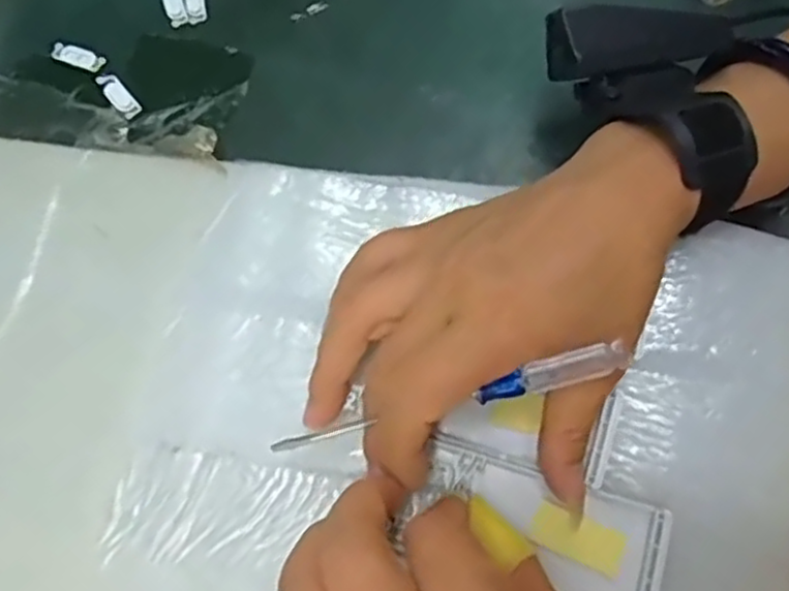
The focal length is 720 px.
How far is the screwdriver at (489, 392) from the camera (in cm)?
24.7
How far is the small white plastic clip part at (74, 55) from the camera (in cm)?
33.0
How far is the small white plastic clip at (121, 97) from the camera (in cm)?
32.9
